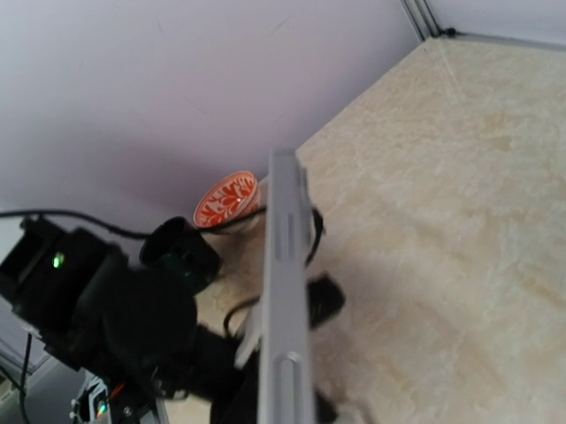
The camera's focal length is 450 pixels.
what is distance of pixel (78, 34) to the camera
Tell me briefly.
Its depth is about 618 millimeters.
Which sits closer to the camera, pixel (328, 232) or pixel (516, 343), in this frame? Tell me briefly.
Pretty sure it's pixel (516, 343).
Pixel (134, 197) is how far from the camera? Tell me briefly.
750 millimeters.
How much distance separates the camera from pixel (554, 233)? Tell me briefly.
Approximately 376 millimeters.
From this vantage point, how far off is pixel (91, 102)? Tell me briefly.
About 664 millimeters from the camera.
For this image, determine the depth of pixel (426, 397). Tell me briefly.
I'd say 346 millimeters.
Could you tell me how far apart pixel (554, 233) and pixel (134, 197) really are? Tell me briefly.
It comes to 625 millimeters.
